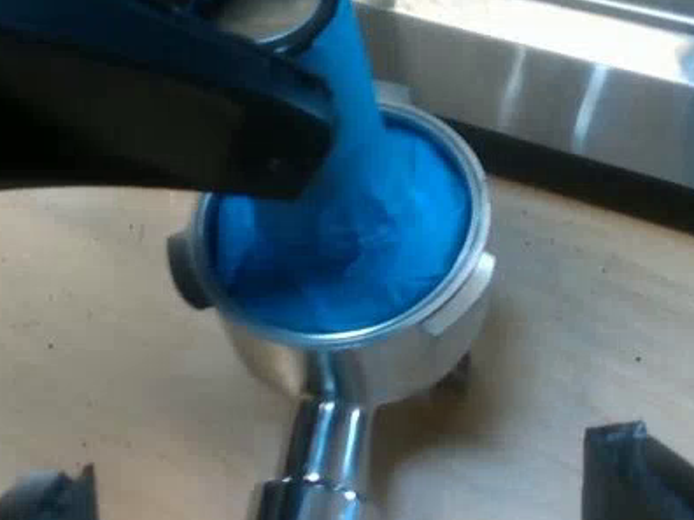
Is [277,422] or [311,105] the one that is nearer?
[311,105]

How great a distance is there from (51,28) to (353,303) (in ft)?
0.27

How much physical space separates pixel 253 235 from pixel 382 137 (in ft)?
0.11

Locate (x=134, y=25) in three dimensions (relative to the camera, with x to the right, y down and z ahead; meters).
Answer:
(-0.028, -0.031, 0.143)

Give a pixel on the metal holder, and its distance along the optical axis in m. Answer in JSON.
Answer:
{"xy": [326, 359], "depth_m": 0.195}

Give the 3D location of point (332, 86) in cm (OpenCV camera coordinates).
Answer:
(-0.2, -2.7, 16.7)

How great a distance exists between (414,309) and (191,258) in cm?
4.4

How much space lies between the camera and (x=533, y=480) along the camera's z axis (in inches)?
9.39

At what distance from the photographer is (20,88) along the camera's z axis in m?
0.14

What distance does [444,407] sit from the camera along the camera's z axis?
0.831 feet

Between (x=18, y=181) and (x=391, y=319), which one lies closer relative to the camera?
(x=18, y=181)

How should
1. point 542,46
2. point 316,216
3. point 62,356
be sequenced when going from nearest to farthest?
point 316,216 < point 542,46 < point 62,356

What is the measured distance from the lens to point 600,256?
0.28m

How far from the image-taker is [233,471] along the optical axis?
24.9 centimetres

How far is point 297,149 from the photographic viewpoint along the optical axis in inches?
6.33

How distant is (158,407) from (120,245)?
0.186ft

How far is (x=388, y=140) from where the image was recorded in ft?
0.64

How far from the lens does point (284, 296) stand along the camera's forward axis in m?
0.20
